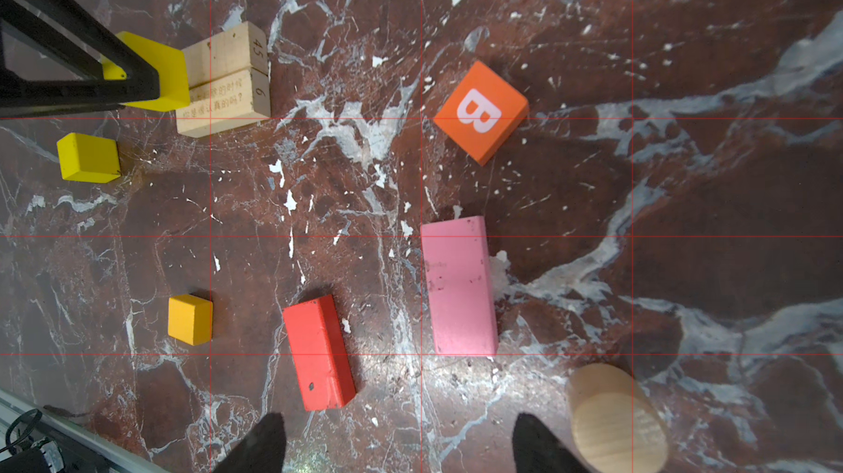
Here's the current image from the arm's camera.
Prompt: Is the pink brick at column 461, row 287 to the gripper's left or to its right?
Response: Right.

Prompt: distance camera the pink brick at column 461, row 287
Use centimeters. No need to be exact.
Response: About 15 centimetres.

